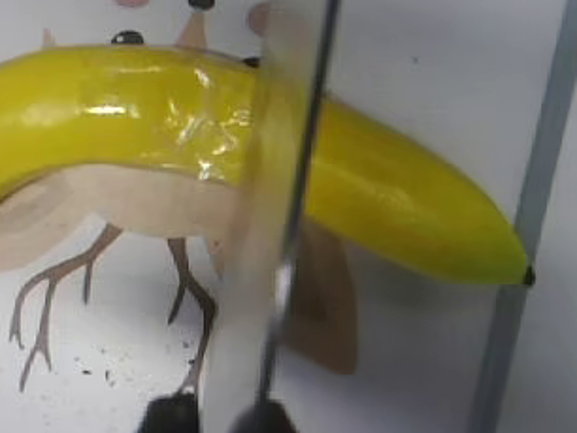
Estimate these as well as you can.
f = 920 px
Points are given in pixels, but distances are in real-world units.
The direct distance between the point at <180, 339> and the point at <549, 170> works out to 120 mm.
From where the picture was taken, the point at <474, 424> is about 286 mm away.
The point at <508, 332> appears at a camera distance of 285 mm.
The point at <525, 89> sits 279 mm from the camera.
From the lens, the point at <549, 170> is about 282 mm away.
